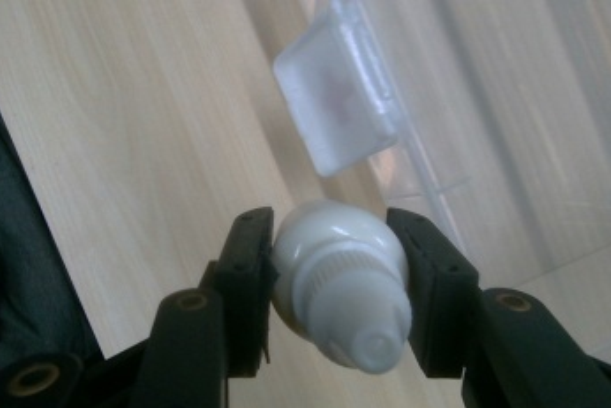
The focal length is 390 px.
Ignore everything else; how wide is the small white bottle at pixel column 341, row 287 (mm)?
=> 28 millimetres
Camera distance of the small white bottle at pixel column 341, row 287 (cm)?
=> 7.0 centimetres
